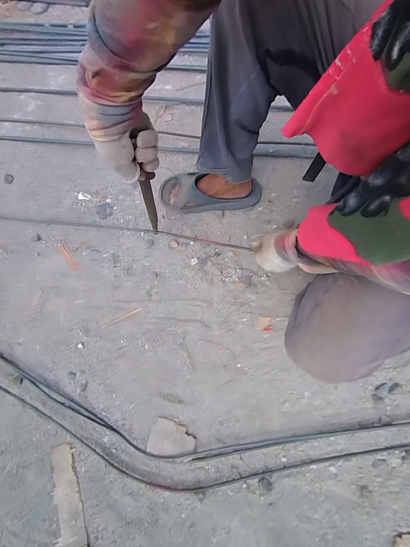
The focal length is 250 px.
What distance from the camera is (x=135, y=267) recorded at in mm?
645

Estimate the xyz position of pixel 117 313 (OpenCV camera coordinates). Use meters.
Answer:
(-0.216, 0.097, 0.617)

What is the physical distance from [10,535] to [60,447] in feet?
0.573

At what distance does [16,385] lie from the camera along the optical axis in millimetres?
585

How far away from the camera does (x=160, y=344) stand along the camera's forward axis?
1.964 ft

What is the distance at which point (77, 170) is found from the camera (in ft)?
2.290

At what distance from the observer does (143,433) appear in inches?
21.91

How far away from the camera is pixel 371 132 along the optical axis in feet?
0.681

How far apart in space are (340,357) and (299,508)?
0.394m

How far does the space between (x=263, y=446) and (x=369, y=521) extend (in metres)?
0.226

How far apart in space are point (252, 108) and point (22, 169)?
25.16 inches

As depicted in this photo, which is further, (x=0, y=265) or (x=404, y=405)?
(x=0, y=265)

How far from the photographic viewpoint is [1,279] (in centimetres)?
63.9

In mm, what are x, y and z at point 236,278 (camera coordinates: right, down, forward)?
(78, 13, 622)

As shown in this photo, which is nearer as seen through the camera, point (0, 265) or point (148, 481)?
point (148, 481)

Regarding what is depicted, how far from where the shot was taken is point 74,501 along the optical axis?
0.525 m

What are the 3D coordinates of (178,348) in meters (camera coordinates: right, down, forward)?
(-0.063, 0.178, 0.599)

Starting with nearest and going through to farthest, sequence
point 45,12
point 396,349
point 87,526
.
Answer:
point 396,349, point 87,526, point 45,12

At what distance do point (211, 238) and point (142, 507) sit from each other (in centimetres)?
61.1

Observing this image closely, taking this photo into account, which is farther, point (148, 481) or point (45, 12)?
point (45, 12)

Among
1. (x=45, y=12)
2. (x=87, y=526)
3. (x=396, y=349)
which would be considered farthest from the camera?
(x=45, y=12)

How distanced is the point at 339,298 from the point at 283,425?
0.341 metres

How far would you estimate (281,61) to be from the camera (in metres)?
0.348
